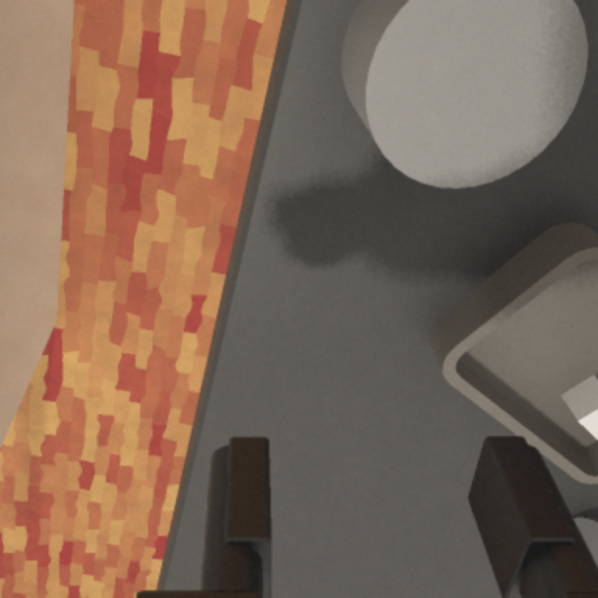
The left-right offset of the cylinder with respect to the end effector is one inch to the right.
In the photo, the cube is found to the right of the gripper.
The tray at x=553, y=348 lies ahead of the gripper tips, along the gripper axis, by four inches.
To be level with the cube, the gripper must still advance three inches.
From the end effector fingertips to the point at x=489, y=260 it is five inches.
